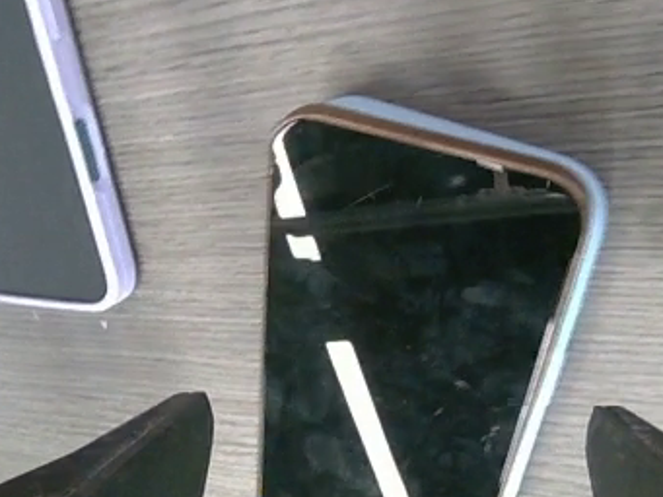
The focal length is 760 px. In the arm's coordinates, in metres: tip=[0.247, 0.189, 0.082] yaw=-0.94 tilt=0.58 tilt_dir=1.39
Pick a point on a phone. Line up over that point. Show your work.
Phone: pixel (434, 241)
Going straight down, the gripper lands at: (478, 319)
Error right in the image ≈ -0.012 m
Error up in the image ≈ 0.020 m
Image right, in the arm's axes = (cos(yaw), sin(yaw)) = (cos(-0.94), sin(-0.94)) = (0.590, -0.808)
Image up, in the arm's axes = (-sin(yaw), cos(yaw)) = (0.808, 0.590)
Move = error right × image right + error up × image up = -0.012 × (0.590, -0.808) + 0.020 × (0.808, 0.590) = (0.009, 0.021) m
New position = tip + move = (0.247, 0.189) + (0.009, 0.021) = (0.256, 0.210) m
Length of the move = √(0.009² + 0.021²) = 0.023 m
Lined up before the move (within 0.02 m)? 0.023 ≥ 0.02, so no
